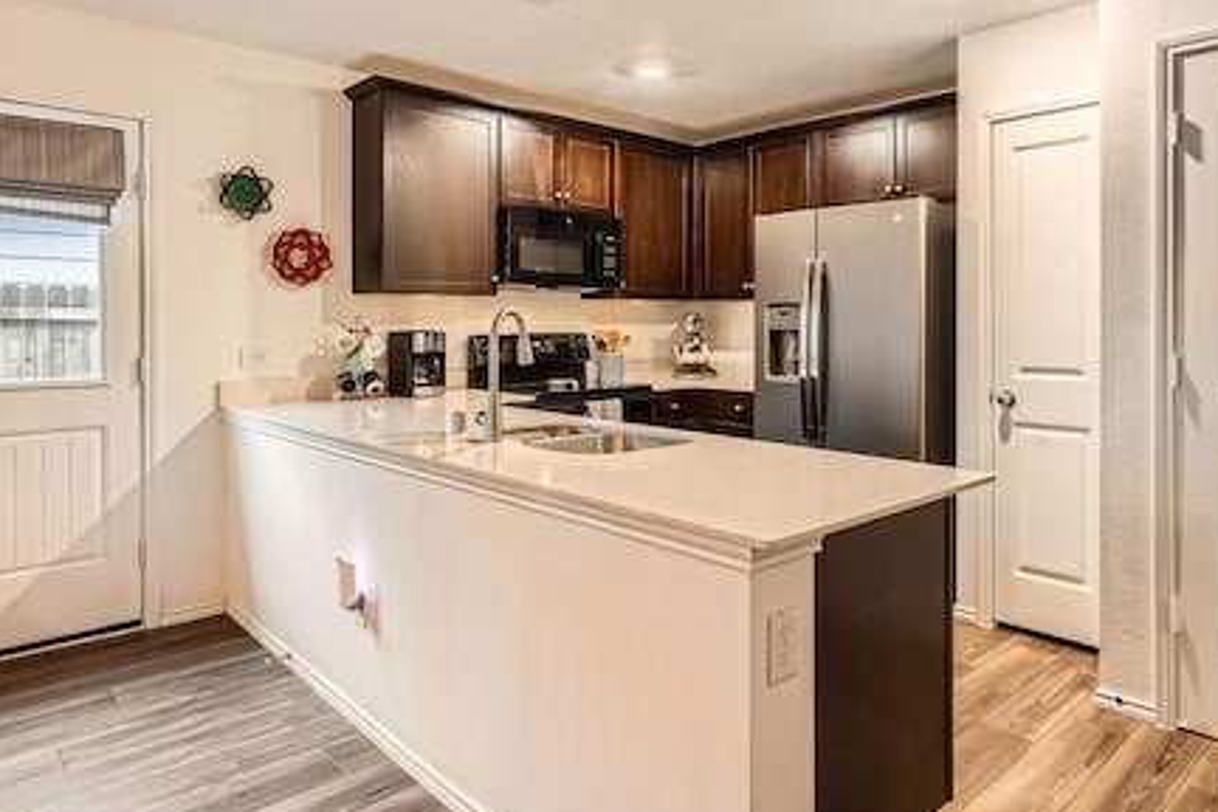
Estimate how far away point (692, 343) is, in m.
5.28
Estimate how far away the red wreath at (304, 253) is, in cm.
370.1
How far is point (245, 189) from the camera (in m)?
3.52
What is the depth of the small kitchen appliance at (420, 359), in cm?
397.7
